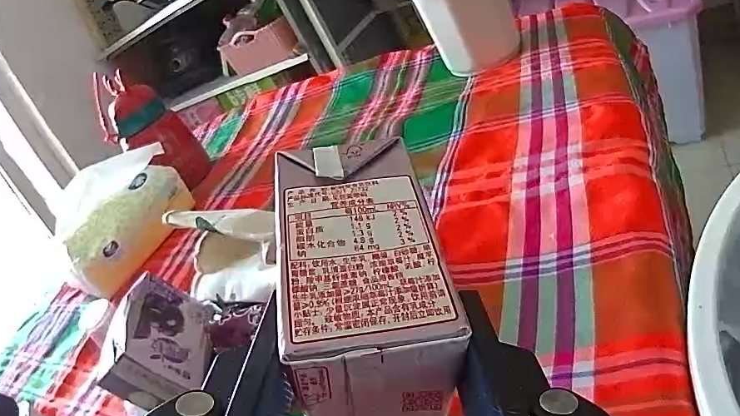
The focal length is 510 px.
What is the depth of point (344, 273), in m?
0.11
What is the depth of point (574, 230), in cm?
23.6
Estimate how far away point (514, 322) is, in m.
0.21
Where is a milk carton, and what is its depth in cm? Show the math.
Pixel: (366, 286)
Endpoints: (277, 311), (452, 284)
Apparent span = √((452 - 277)² + (311 - 284)²) = 177 px
Real span ≈ 3.7 cm
Depth = focal length · real span / apparent span = 510 · 3.7 / 177 = 10.7 cm
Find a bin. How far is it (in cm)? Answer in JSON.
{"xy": [732, 203], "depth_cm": 19.1}
